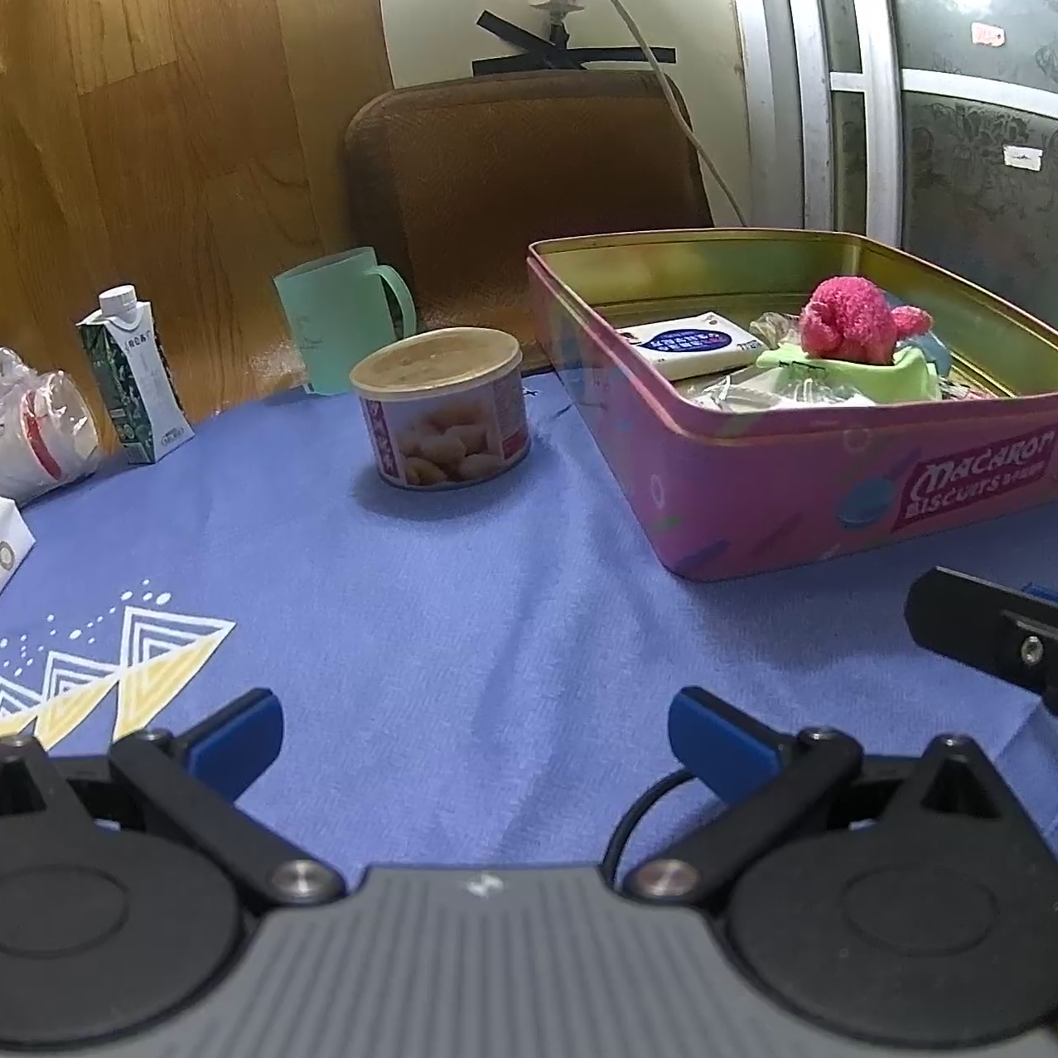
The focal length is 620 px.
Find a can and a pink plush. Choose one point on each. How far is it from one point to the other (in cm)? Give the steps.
Can: at (439, 415), depth ≈ 27.0 cm
Pink plush: at (852, 319), depth ≈ 24.9 cm
Difference in the image plane ≈ 20.8 cm
Depth difference = 27.0 - 24.9 = 2.1 cm
Distance = √(difference in the image plane² + depth difference²) = √(20.8² + 2.1²) = 20.9 cm
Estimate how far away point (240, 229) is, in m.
0.44
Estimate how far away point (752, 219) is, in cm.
62.1
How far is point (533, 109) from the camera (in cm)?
45.0
